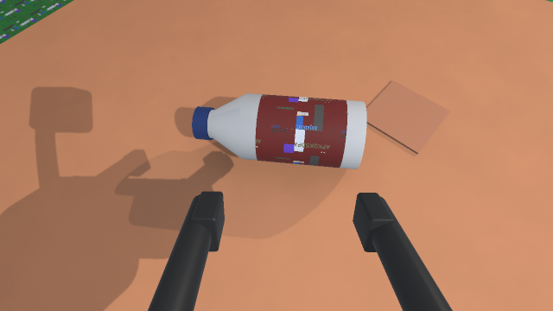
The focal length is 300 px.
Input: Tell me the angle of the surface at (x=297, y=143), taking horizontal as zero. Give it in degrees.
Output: 56 deg.
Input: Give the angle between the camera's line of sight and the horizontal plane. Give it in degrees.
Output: 59 deg.
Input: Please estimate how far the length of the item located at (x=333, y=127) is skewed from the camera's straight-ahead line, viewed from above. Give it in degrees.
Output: 80 deg.
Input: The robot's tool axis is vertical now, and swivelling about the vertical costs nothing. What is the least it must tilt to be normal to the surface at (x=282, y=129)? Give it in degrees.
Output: 34 deg.
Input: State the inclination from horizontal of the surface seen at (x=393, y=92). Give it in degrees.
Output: 0 deg.
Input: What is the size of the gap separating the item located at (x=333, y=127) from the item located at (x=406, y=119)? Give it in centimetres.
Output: 2 centimeters.
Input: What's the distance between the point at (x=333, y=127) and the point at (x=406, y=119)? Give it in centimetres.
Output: 11 centimeters.
